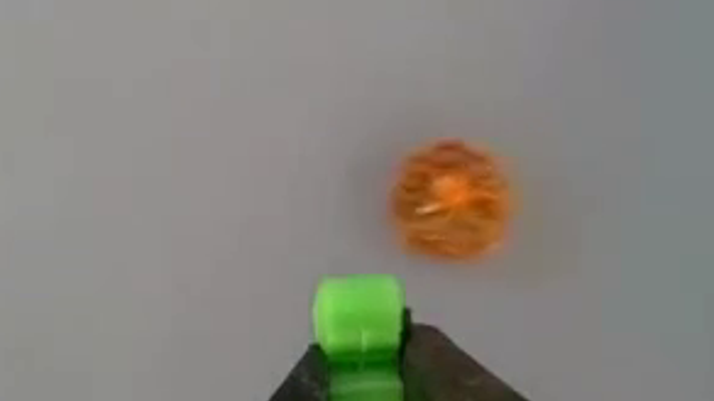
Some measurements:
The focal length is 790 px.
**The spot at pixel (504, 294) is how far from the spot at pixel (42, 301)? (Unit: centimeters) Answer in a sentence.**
From the spot at pixel (42, 301) to the spot at pixel (504, 294) it is 9.4 centimeters.

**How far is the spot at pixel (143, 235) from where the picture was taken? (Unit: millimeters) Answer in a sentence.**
From where the picture was taken, the spot at pixel (143, 235) is about 156 millimeters away.

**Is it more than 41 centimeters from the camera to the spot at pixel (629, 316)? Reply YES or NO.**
NO.

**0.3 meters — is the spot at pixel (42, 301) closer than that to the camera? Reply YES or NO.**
YES.

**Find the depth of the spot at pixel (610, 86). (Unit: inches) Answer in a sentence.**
From the lens, the spot at pixel (610, 86) is about 6.7 inches away.

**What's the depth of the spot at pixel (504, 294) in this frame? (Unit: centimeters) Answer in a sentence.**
Measured from the camera, the spot at pixel (504, 294) is 16.5 centimeters away.

